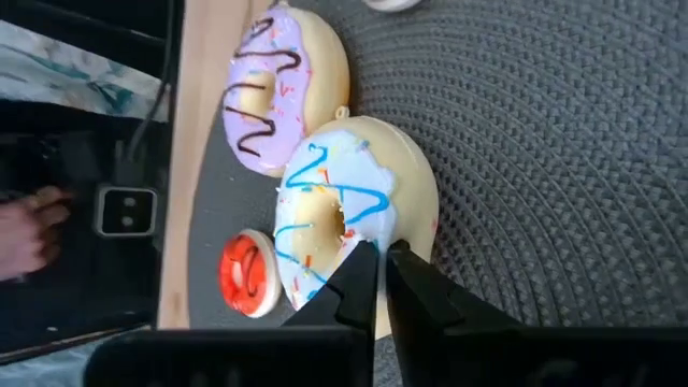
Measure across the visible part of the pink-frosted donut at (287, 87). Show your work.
Physical size ≈ 7.5 cm
Edges: (228, 141), (331, 30)
Size in pixels = √((331 − 228)² + (141 − 30)²) = 151 px
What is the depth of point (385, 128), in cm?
12.0
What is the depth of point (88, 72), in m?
1.539
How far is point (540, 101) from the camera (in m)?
0.110
